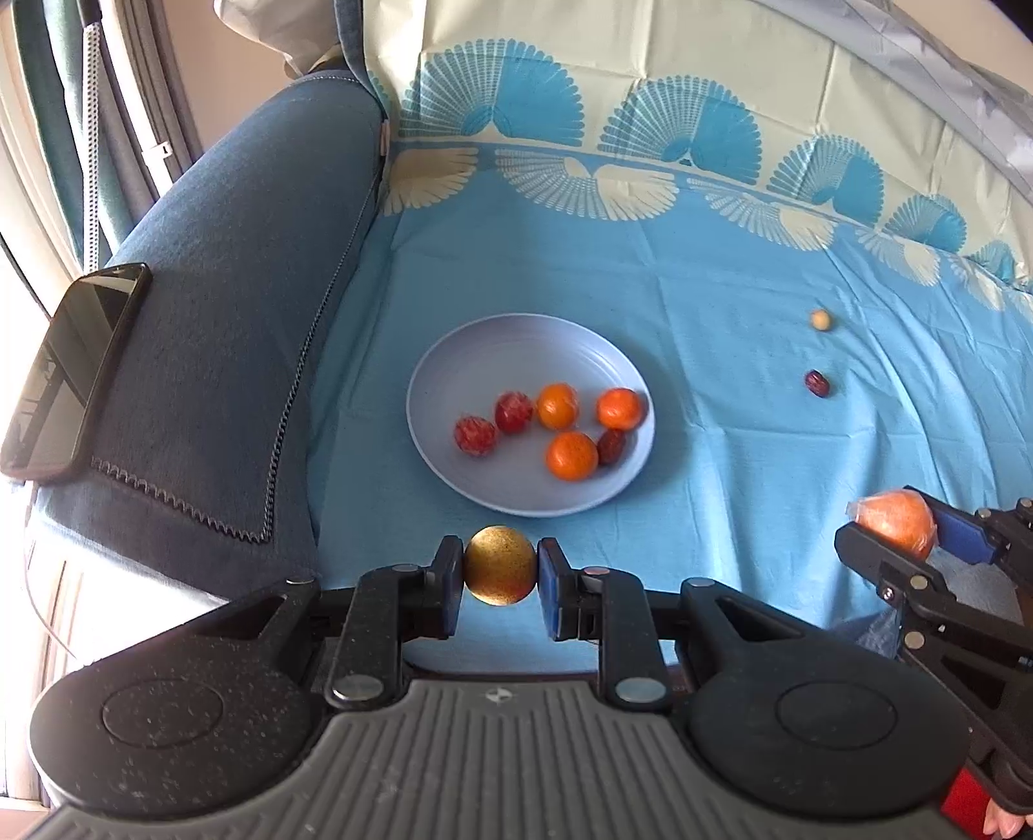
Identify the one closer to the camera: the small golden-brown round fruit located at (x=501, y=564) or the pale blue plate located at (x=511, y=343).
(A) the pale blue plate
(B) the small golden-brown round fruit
B
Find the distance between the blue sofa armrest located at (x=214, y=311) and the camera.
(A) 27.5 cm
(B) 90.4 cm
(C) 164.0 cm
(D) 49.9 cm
A
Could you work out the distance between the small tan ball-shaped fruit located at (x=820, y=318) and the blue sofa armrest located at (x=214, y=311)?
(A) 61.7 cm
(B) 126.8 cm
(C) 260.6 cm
A
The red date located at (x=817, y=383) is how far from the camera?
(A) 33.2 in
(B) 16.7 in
B
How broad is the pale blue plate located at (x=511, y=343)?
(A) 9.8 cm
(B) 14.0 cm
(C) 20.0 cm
C
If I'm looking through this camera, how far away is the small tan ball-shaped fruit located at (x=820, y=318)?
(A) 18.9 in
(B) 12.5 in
A
